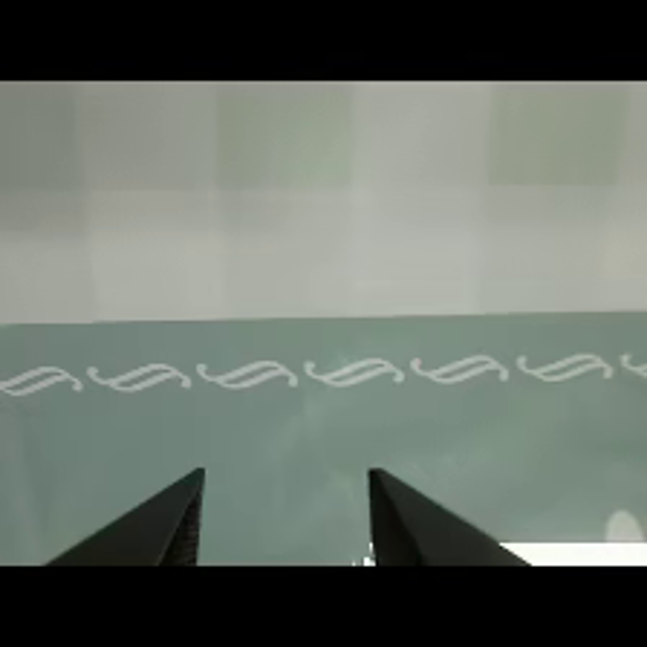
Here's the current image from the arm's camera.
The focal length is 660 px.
Tell me the distance between the camera and the spot at 140,408. (in cm) Digits only.
23.1
Depth to the spot at 21,408, please. (in cm) Digits only.
22.9
How far off is the spot at 246,408 from the spot at 515,301 (cm)? Digits only.
9.9
Determine whether the spot at 428,504 is positioned at a distance of less than 30 centimetres from the camera.
yes
What's the 3D distance the spot at 376,402 to the spot at 140,408 (cm)? Digits only.
8.3
Is the separation between the spot at 376,402 and the camera under 51 centimetres?
yes
How far off is the spot at 21,408 from the spot at 428,504 (cm)? Digits only.
14.3
